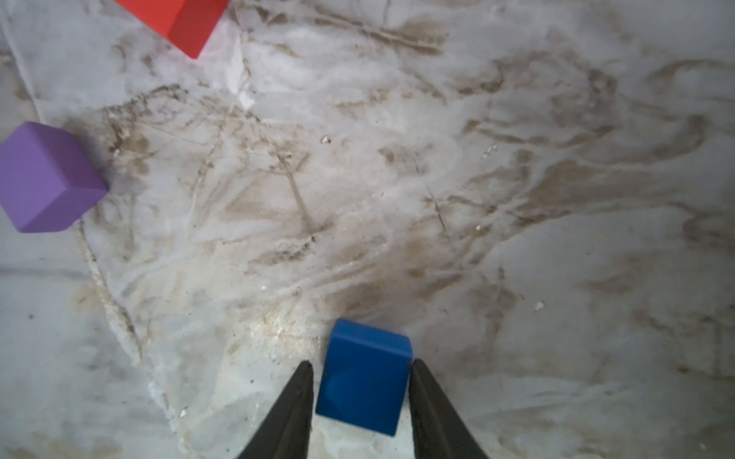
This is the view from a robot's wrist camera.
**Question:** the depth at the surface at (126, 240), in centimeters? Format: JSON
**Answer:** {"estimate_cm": 11.3}

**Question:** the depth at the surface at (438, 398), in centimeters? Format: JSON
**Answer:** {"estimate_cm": 7.4}

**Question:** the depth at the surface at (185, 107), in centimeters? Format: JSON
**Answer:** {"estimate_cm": 10.9}

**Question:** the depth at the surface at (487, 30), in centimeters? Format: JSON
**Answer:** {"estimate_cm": 9.8}

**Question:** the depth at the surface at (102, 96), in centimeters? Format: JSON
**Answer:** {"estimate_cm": 11.2}

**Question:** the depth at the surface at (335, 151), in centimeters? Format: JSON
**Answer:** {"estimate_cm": 10.4}

